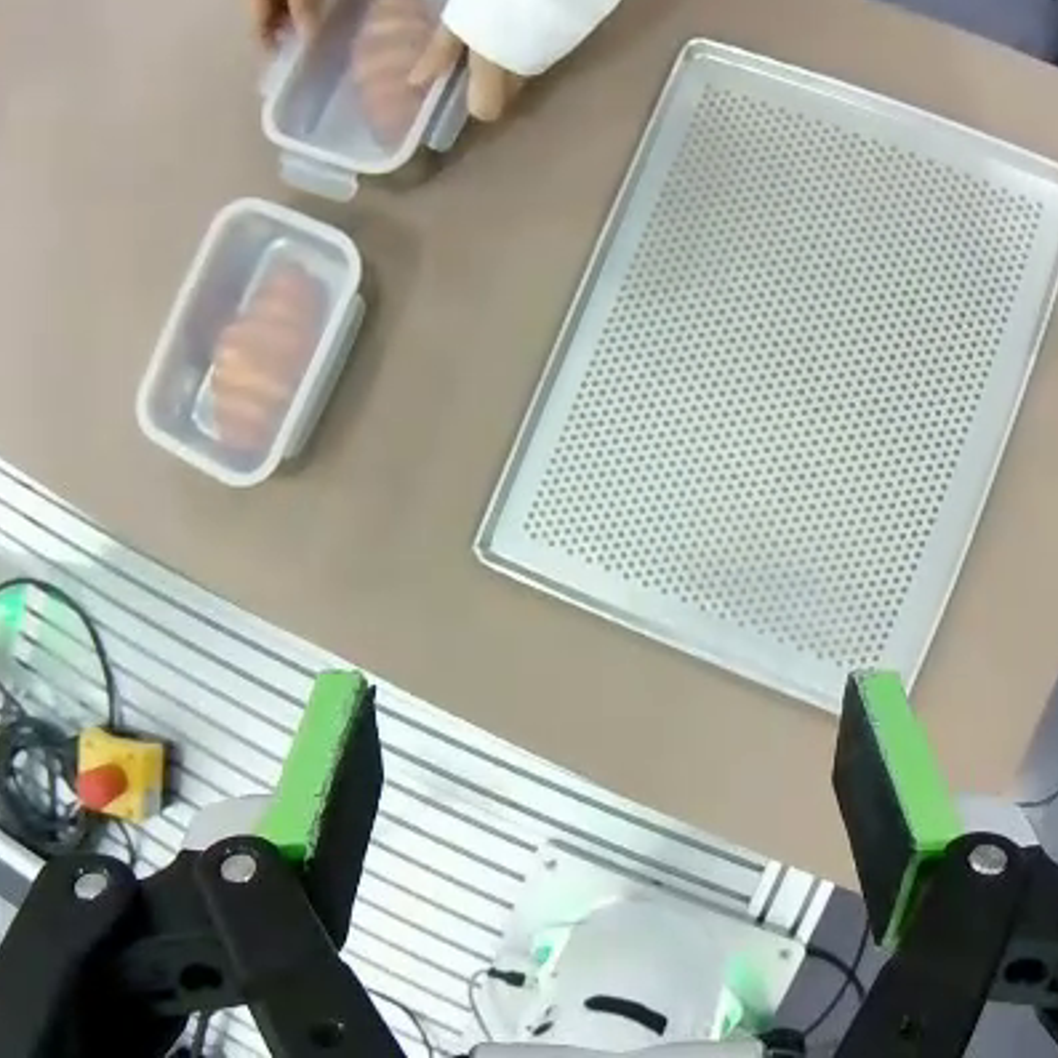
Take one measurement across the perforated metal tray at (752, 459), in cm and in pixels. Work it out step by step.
True size ~ 30.8 cm
Edges: (582, 288), (998, 460)
Apparent size = sqrt((998 - 582)**2 + (460 - 288)**2) = 450 px
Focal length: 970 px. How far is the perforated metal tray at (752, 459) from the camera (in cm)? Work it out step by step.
Depth = focal length * true size / apparent size = 970 * 30.8 / 450 = 66.4 cm
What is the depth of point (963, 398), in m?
0.618
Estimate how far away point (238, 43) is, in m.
0.746
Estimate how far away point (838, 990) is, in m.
1.365
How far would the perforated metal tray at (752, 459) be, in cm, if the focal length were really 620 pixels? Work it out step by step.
Depth = focal length * true size / apparent size = 620 * 30.8 / 450 = 42.4 cm
